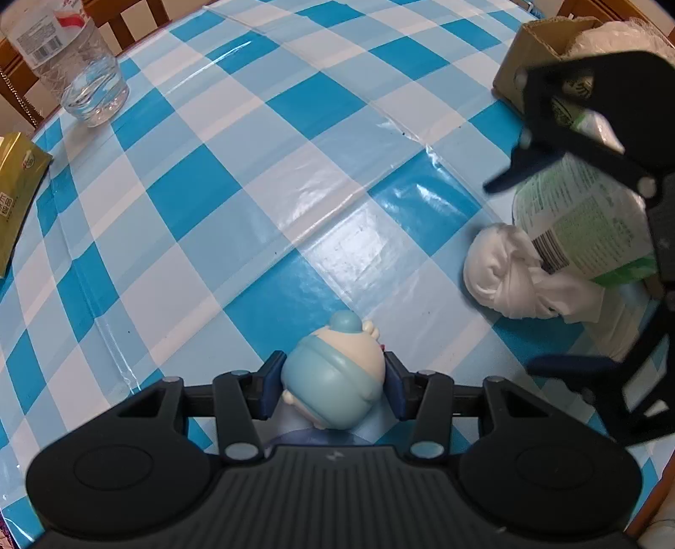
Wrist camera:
Work out which of pixel column 485, row 266 and pixel column 102, row 152 is closer to the camera.
pixel column 485, row 266
how far is pixel column 102, row 152 from pixel column 138, row 239 in real life
Report lengths in centimetres. Roughly is fine.
11
For this image, determine the depth of pixel column 457, row 74. Report lengths in centimetres. Roughly is fine.
22
